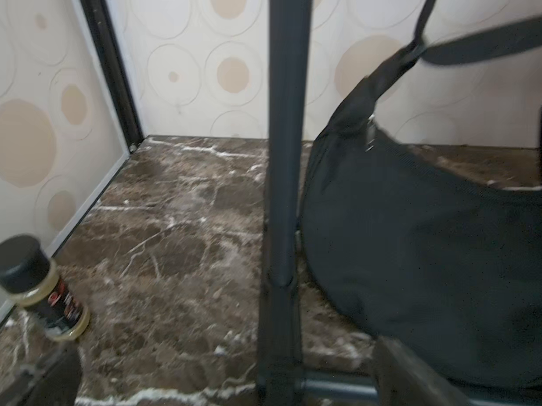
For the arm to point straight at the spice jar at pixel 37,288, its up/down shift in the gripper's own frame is 8.6 cm down.
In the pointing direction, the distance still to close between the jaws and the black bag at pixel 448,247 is 15.3 cm.
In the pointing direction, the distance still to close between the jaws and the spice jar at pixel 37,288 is 11.7 cm.
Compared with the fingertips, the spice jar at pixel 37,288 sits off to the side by 15.3 cm to the left.
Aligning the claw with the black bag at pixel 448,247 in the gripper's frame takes 20.0 cm to the right and 7.5 cm down.
